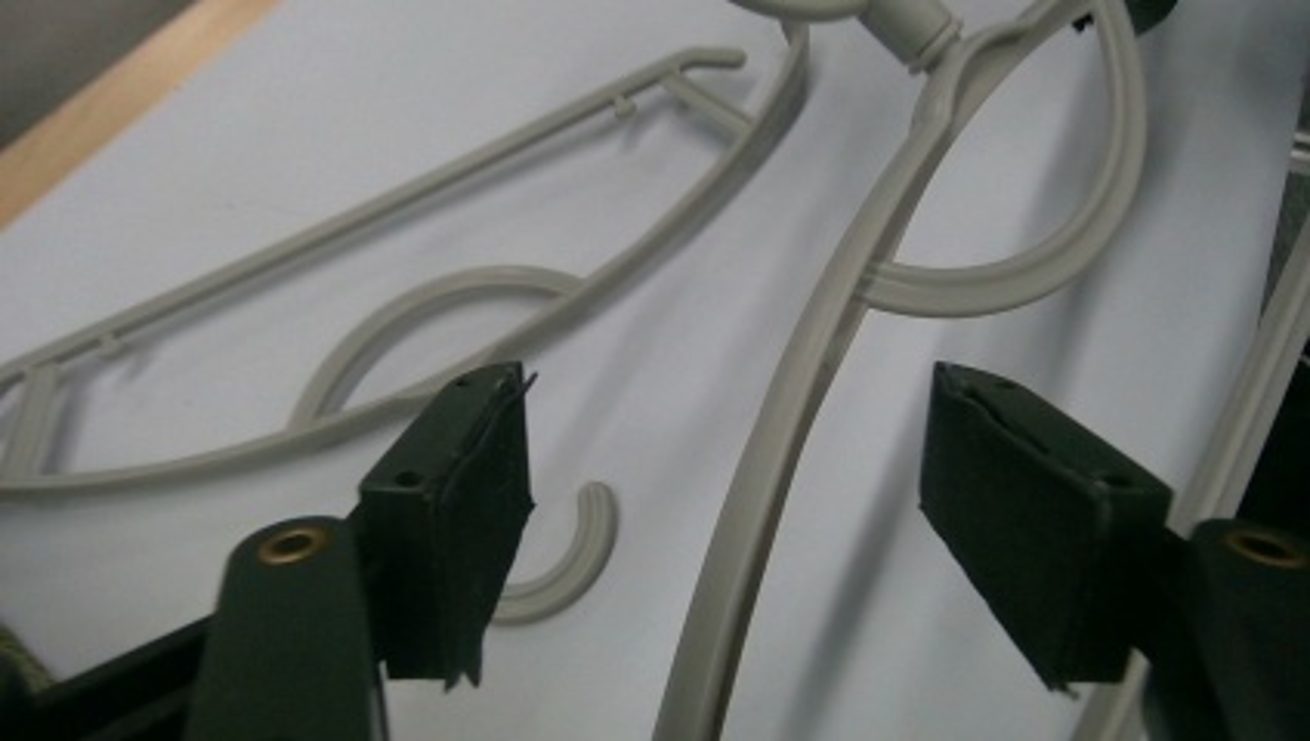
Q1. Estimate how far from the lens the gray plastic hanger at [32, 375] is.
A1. Roughly 0.257 m

